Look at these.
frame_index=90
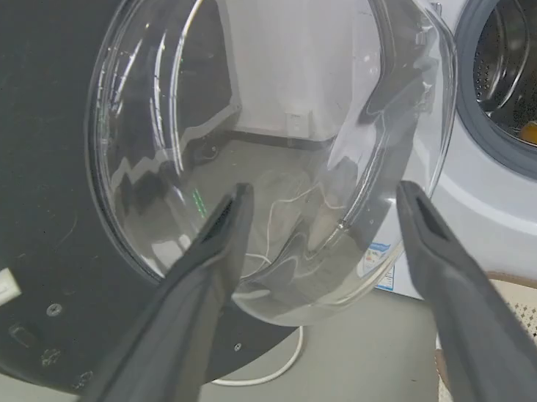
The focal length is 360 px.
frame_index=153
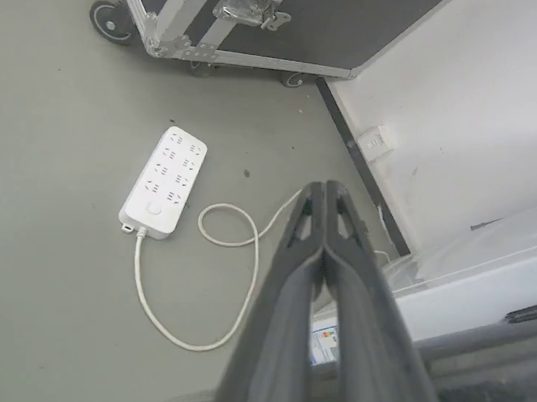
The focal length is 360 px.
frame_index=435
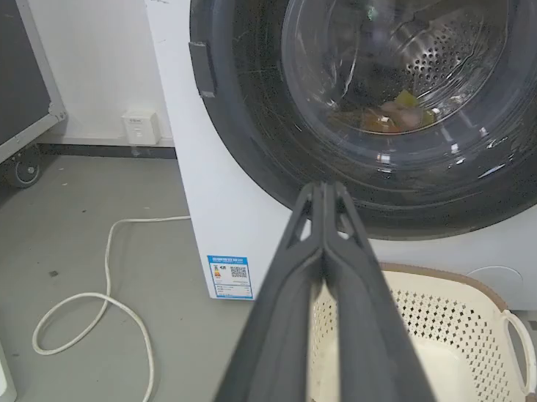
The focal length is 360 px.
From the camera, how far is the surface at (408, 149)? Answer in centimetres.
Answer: 48.6
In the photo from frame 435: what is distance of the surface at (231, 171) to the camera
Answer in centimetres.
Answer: 52.9
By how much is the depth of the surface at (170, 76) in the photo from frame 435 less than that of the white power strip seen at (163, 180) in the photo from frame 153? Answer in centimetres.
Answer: 28.6
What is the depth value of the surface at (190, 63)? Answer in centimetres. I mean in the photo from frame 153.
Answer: 96.1
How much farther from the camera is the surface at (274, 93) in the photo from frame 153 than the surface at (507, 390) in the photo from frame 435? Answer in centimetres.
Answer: 70.4
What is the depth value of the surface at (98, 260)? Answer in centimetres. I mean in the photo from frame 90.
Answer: 22.7
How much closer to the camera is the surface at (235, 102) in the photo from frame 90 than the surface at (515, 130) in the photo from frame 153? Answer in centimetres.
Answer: 63.6
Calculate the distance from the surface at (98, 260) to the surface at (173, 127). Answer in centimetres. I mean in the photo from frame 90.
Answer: 8.9
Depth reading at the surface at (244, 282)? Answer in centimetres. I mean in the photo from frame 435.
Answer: 66.7
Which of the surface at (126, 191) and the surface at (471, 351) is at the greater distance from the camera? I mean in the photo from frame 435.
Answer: surface at (126, 191)
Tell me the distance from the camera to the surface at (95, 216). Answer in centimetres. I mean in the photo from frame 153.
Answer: 67.0
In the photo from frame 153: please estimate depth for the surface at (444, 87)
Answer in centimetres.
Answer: 98.3
